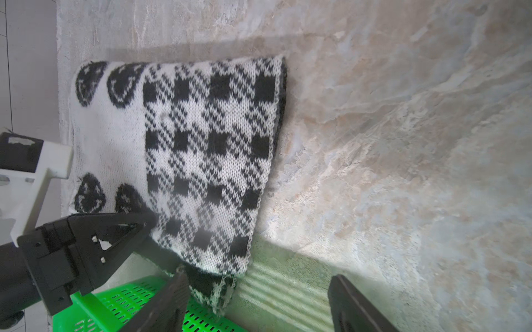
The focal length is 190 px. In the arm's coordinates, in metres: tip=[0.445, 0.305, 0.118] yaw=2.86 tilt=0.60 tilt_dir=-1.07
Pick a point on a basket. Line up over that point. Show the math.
Basket: at (98, 313)
Where the gripper would land: (306, 219)
Offset right in the picture ≈ -0.176 m
Offset up in the picture ≈ -0.083 m
Picture right, in the arm's axes = (cos(yaw), sin(yaw)) = (cos(2.86), sin(2.86)) = (-0.961, 0.278)
Picture up, in the arm's axes = (-sin(yaw), cos(yaw)) = (-0.278, -0.961)
Move = offset right × picture right + offset up × picture up = -0.176 × (-0.961, 0.278) + (-0.083) × (-0.278, -0.961) = (0.192, 0.031) m
Target = tip + move = (0.445, 0.305) + (0.192, 0.031) = (0.637, 0.336) m
Distance to move = √(0.192² + 0.031²) = 0.194 m
Lined up already (within 0.02 m)? 0.194 ≥ 0.02, so no
